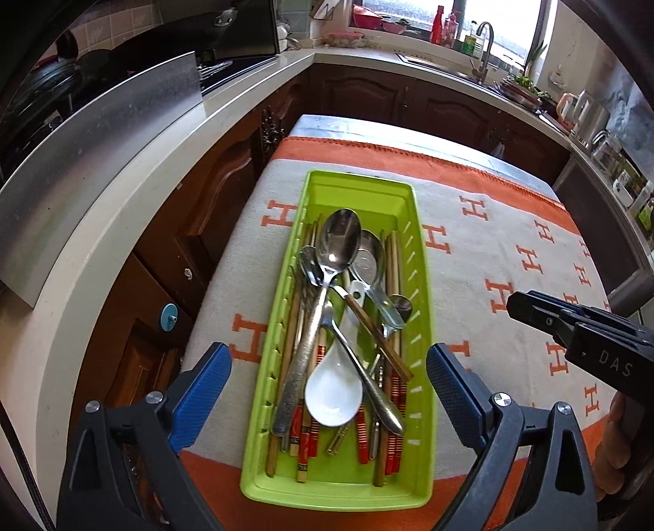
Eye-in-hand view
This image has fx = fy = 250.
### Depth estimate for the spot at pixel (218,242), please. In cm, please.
It's roughly 38.7 cm from the lens.

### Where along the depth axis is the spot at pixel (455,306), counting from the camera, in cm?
Approximately 23.1 cm.

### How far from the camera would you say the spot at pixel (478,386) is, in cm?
It's 7.4 cm away.

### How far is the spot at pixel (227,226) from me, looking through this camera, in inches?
About 16.0 in from the camera.

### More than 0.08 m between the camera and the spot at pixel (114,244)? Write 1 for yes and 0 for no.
1

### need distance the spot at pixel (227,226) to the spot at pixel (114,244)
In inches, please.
My estimate is 10.5 in.

